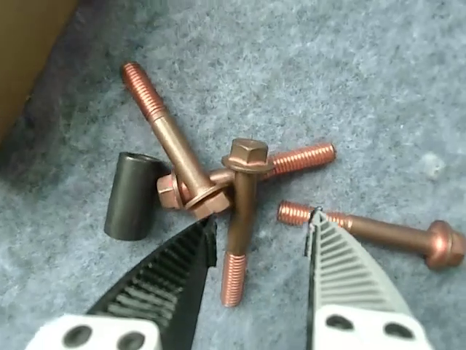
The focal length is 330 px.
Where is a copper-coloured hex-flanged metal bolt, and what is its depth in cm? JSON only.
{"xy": [209, 200], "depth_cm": 12.6}
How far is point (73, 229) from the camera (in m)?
0.15
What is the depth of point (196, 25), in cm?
14.0
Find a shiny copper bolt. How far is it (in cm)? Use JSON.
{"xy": [248, 160], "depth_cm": 11.8}
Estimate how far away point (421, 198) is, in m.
0.14
